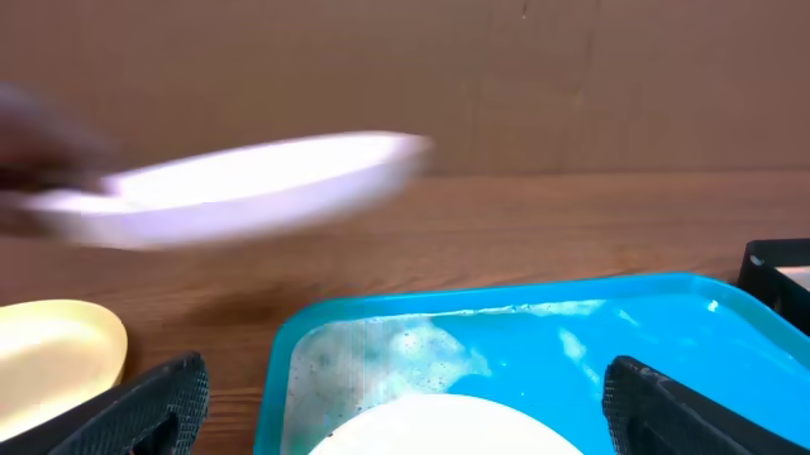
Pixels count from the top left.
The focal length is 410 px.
**Looking at this photo, what's the depth of the tray at (515,345)?**
About 325 mm.

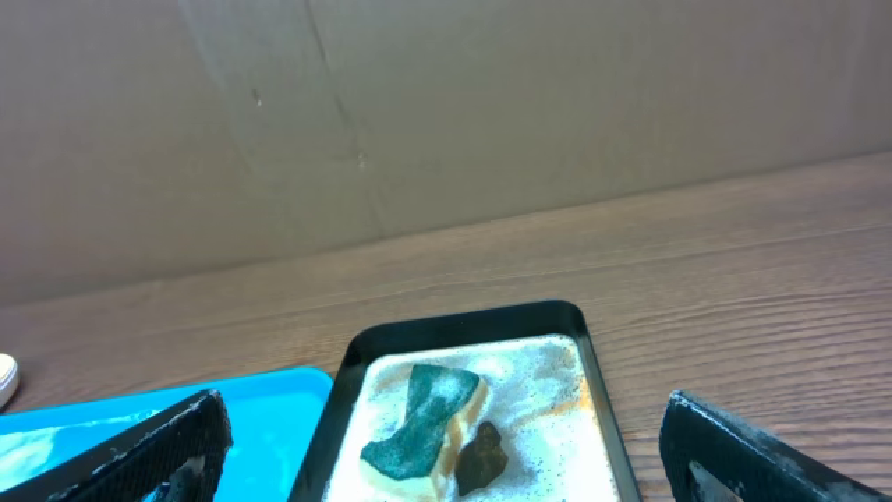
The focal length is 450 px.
**Looking at this photo, what's the depth of the sponge at (407,462)?**
About 265 mm.

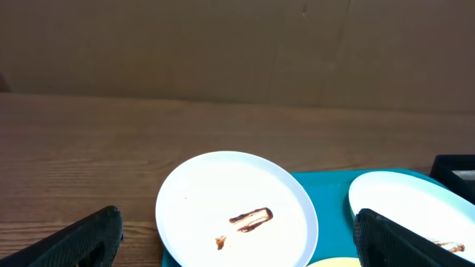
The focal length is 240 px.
**Looking at this photo, what's the depth of the white plate at (226,184)?**
About 321 mm.

